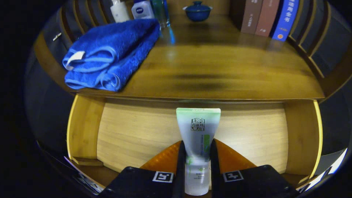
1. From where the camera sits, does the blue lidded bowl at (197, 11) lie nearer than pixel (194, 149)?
no
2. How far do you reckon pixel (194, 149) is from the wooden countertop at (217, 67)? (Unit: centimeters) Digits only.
12.9
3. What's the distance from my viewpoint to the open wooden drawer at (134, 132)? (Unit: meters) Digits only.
0.239
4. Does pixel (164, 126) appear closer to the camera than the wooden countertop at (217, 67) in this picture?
no
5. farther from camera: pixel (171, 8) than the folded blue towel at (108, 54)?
yes
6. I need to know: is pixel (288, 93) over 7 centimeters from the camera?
yes
